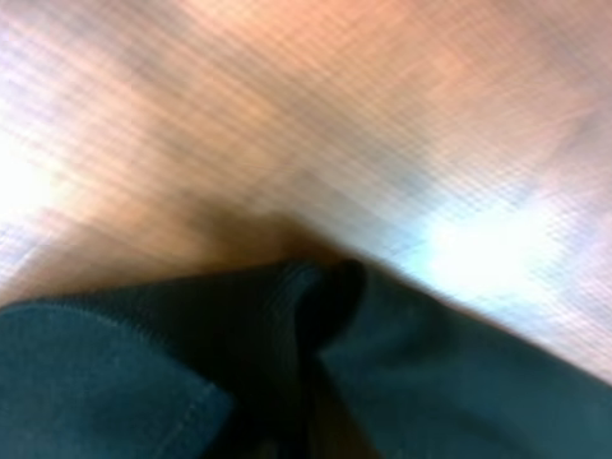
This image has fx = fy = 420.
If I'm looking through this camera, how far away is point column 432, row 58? 0.105 meters
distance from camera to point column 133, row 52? 0.085 meters
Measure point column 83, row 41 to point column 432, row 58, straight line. 0.081 meters
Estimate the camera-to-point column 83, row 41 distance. 0.081 meters
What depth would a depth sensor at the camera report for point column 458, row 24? 0.105 meters
